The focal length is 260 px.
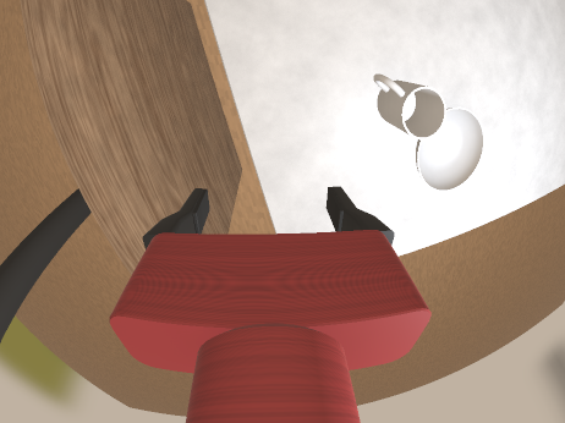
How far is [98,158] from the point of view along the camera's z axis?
285mm

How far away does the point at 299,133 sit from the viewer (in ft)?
1.266

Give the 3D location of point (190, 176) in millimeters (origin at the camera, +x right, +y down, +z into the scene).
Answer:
(-218, -80, 595)

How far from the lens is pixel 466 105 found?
36.5cm

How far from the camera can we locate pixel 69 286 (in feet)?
5.590

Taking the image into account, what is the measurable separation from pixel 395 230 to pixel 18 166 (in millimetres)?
2096

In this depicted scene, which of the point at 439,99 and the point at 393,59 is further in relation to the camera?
the point at 393,59

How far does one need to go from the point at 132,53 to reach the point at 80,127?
241 mm

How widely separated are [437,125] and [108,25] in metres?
0.550

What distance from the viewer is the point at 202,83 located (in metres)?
0.823

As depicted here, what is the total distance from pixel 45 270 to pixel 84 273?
0.547 meters

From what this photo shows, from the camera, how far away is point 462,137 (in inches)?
15.27

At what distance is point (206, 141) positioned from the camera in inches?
30.04

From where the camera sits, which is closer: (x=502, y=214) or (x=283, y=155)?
(x=283, y=155)

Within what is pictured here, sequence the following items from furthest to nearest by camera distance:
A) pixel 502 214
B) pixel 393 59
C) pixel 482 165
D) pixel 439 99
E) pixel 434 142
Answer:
pixel 502 214
pixel 482 165
pixel 434 142
pixel 393 59
pixel 439 99

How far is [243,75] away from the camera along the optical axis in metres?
0.335

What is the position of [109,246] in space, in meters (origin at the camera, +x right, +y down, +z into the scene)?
(-1.112, 0.257, 1.456)
